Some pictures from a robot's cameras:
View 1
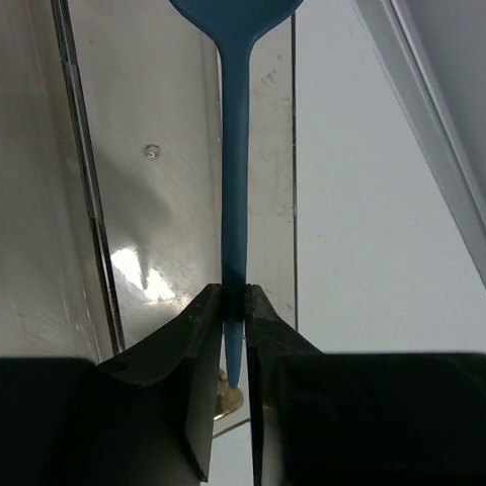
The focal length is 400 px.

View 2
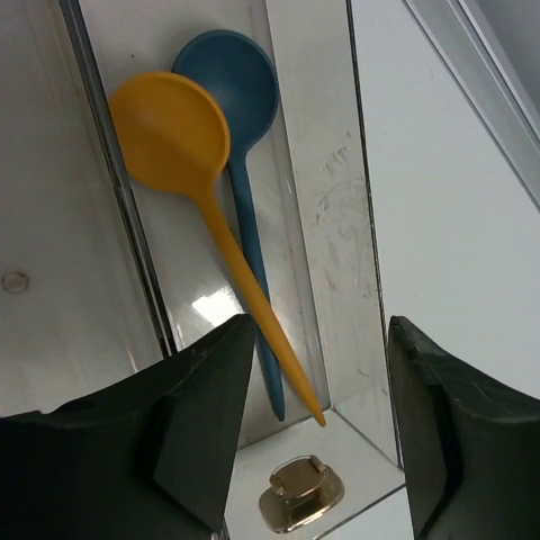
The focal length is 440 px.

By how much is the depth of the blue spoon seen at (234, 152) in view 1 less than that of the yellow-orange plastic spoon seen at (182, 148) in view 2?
4.5cm
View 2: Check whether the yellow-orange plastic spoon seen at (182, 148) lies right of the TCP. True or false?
false
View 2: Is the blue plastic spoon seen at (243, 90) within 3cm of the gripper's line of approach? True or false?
false
